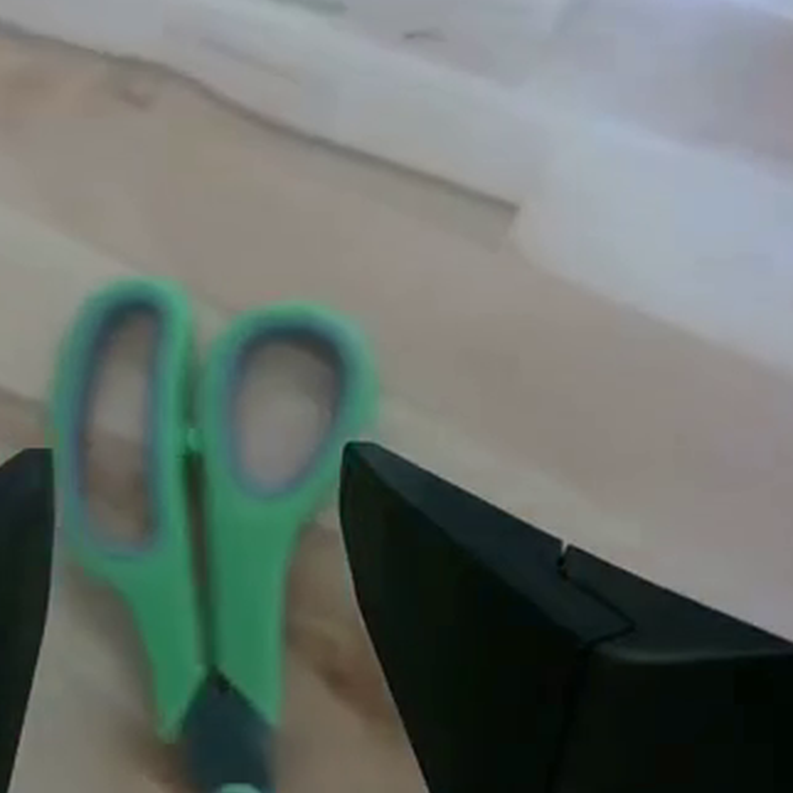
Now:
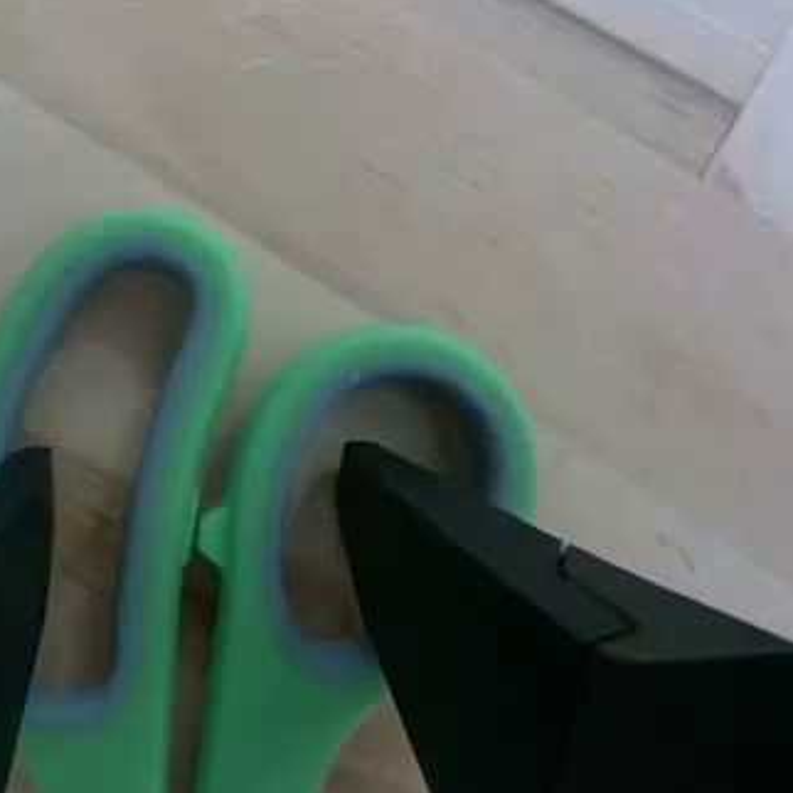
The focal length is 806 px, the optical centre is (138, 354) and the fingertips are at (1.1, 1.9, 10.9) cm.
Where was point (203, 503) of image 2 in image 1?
[185, 425]
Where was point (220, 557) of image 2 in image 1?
[199, 450]
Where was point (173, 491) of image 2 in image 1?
[168, 429]
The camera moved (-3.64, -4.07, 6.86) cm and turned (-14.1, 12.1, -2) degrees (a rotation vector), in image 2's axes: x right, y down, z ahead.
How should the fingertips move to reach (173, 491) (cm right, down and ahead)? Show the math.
In image 1: (168, 429)
Lens distortion: small
Corrected for the turn = (168, 429) rotated by (14.1, -12.1, 2) degrees = (-4, 226)
Disparity in y = 226 - 491 = -265 px
Pixels from centre = 226 - 354 = -128 px
Depth = (focal length · move down - pixels from centre · move ahead) / disparity = (806 · (-4.07) - (-128) · 6.86) / (-265) = (-3280.42 - (-878.08)) / (-265) = -2402.34 / (-265) = 9.1 cm
Right of the camera = (x - centre x) · depth / focal length = (173 - 138) · 9.1 / 806 = 0.4 cm
Down from the camera = (y - centre y) · depth / focal length = (491 - 354) · 9.1 / 806 = 1.5 cm
Offset = (right, down, depth) - fingertips = (0.4, 1.5, 9.1) - (1.1, 1.9, 10.9) = (-0.7, -0.4, -1.8) cm
Between the fingers? yes
